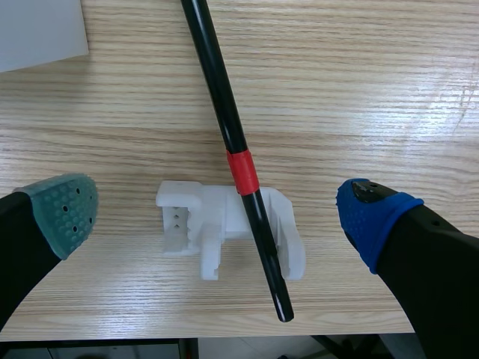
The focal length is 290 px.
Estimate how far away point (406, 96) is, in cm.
18.0
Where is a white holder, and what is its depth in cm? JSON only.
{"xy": [224, 231], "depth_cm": 18.2}
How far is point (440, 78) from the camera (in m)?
0.175
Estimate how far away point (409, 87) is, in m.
0.177
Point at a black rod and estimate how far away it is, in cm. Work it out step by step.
Position in the image: (224, 112)
Edges: (228, 162), (251, 156)
Span in pixels = √((251 − 228)² + (162 − 156)²) = 24 px
True span ≈ 1.3 cm
Distance = focal length × true span / span in pixels = 290 × 1.3 / 24 = 15.7 cm
